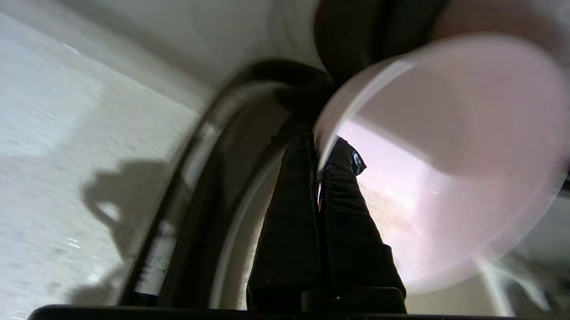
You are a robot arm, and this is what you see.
How far back from the lens is the spot at (119, 123)? A rough figure will do. Write numbers in words. twenty-four centimetres
Tell me which of the spot at (483, 147) and the spot at (18, 181) sits nearer to the lens. the spot at (483, 147)
Work out how far the spot at (483, 147) is from the pink bowl at (445, 155). A rough figure will do. Write numbers in words. two centimetres
Is the camera closer to the spot at (31, 302) than to the spot at (144, 178)? yes
Camera distance of the pink bowl at (445, 155)? A rough figure will do. Write numbers in words. sixteen centimetres
How far does the spot at (116, 261) lie from the point of view of this shot? A rough figure will do. Write numbers in words. twenty-one centimetres
Please report the distance between the lens and the spot at (24, 250). A rough figure will do. Write numbers in words. eighteen centimetres
Can you measure the spot at (24, 250) to the spot at (18, 181)? A rough figure will do. Write numbers in words. five centimetres
